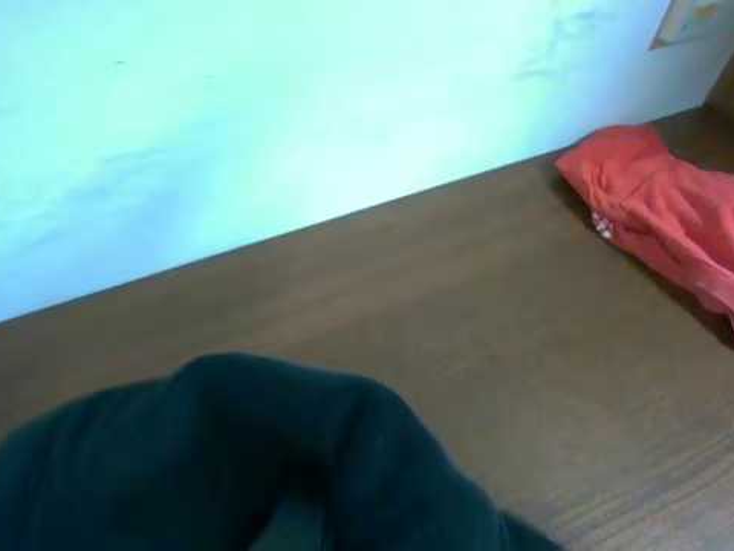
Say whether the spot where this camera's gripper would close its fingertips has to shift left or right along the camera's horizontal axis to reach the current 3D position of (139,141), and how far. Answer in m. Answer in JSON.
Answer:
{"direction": "left", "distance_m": 0.193}

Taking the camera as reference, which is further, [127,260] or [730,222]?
[730,222]

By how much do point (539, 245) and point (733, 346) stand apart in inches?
8.40

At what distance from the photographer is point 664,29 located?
25.83 inches

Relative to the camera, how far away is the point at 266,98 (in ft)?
1.485

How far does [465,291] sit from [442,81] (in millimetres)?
228

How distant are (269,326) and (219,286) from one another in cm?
7.7

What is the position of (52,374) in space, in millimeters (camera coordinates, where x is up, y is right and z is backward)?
(-90, -286, -440)

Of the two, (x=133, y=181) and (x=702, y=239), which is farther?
(x=702, y=239)

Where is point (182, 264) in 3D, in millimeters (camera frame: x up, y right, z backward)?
(12, -202, -537)

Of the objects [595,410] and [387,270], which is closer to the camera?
[595,410]

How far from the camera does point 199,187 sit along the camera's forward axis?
1.583 ft

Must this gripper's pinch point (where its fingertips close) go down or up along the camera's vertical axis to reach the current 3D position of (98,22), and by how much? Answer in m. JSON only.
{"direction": "up", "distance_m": 0.216}

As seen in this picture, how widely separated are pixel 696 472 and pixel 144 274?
54.5cm

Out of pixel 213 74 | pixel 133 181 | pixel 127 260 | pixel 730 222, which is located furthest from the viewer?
pixel 730 222

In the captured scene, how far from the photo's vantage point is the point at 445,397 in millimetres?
447

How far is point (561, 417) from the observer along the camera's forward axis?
0.440 metres

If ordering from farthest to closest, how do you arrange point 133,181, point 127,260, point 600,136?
point 600,136, point 127,260, point 133,181

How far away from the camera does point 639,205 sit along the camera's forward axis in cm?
58.1

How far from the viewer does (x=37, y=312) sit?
0.483 metres

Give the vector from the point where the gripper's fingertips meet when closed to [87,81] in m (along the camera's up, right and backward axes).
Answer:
(0.182, -0.210, -0.277)

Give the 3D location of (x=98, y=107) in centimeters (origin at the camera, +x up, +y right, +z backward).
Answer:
(13.4, -21.5, -38.8)

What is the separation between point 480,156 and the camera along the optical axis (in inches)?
25.77

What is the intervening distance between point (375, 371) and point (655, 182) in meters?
0.422

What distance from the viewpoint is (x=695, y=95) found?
812 millimetres

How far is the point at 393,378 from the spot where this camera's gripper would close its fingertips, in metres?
0.368

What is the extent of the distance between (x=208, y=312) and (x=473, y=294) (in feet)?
0.902
